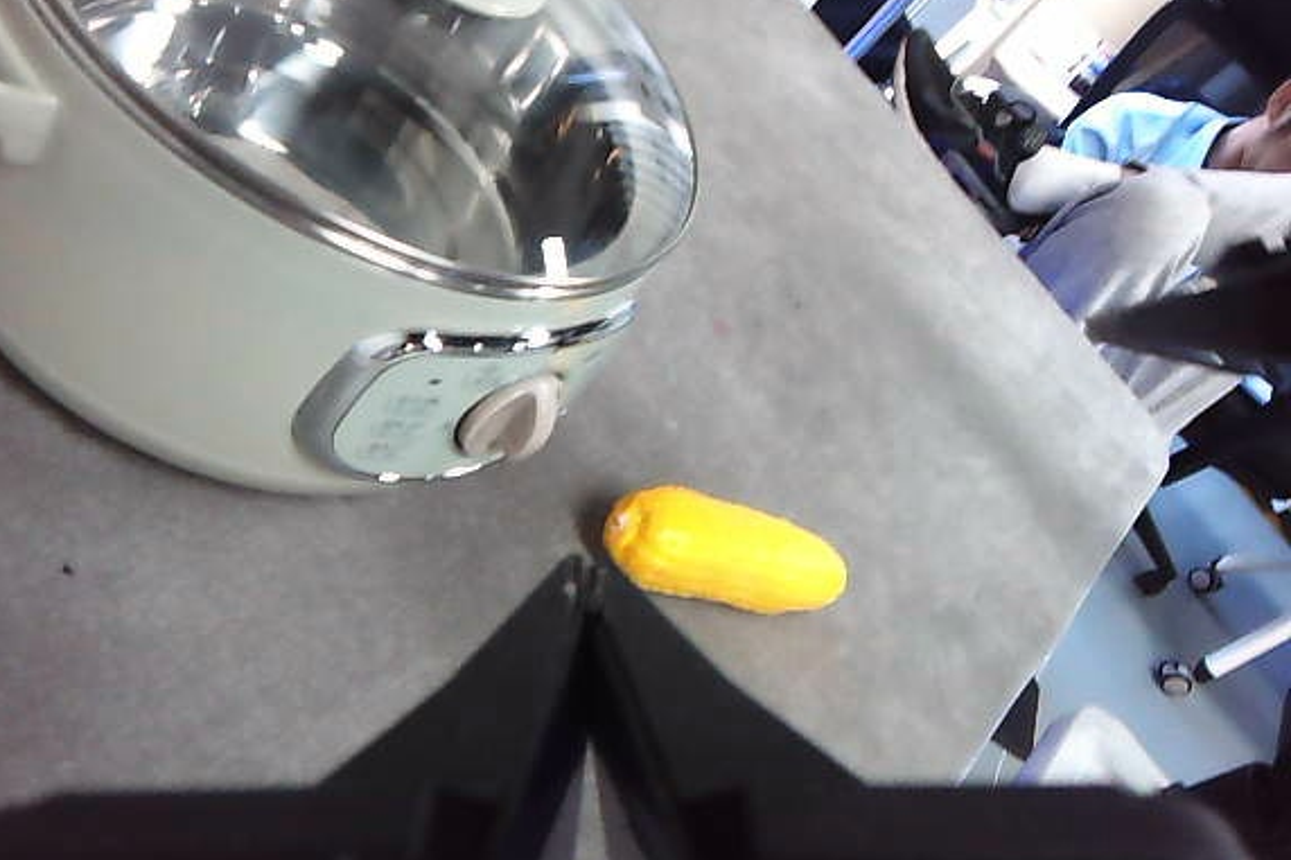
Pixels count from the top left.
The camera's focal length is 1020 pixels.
In this image, the depth of the knob at pixel (511, 425) is roughly 13 inches.
